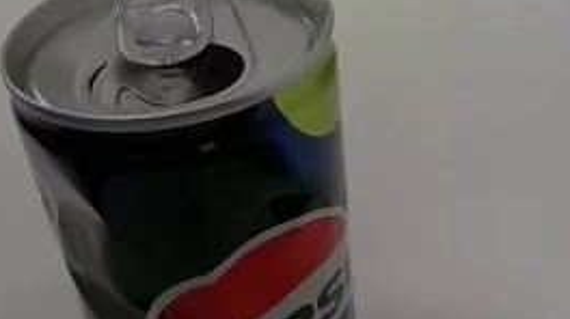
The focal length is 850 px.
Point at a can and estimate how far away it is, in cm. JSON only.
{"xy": [188, 160], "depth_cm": 11.7}
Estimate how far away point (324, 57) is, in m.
0.127
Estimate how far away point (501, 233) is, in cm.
23.2
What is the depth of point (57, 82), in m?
0.131
